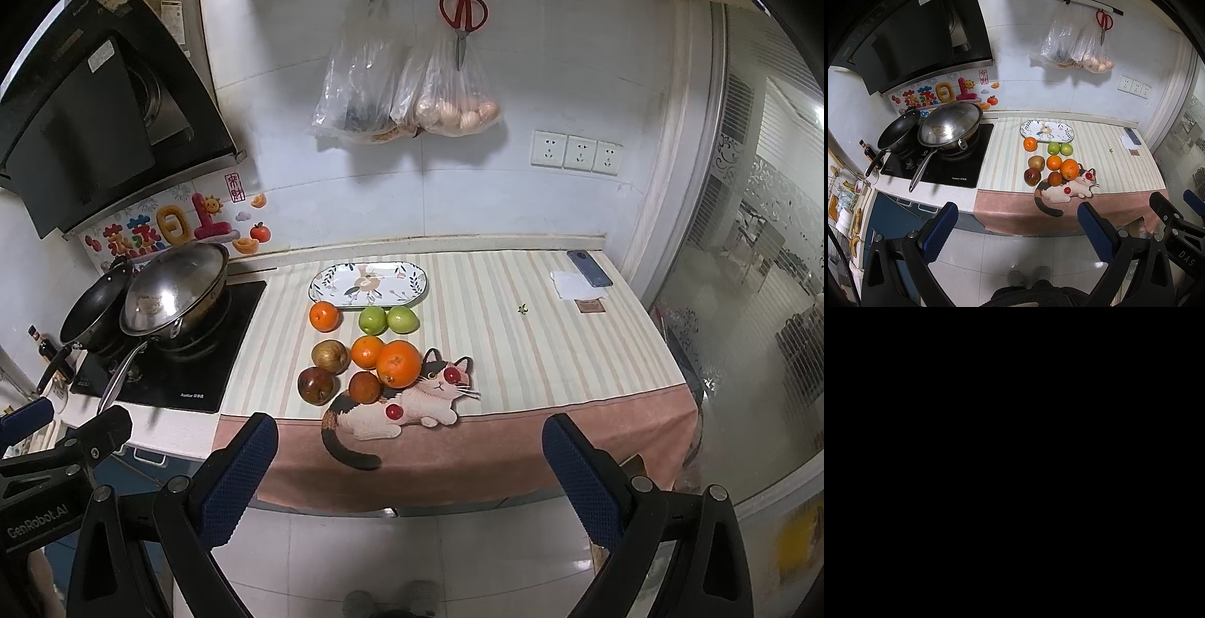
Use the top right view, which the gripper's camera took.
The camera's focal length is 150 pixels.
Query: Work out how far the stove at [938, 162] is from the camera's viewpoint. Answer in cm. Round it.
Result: 60
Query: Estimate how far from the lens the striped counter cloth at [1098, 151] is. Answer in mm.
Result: 615
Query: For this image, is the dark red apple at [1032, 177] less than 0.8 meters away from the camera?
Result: yep
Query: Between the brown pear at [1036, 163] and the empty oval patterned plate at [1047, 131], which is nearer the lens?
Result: brown pear
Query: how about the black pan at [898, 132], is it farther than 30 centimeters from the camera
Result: yep
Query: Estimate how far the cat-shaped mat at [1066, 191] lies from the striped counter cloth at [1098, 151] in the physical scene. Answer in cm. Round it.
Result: 29
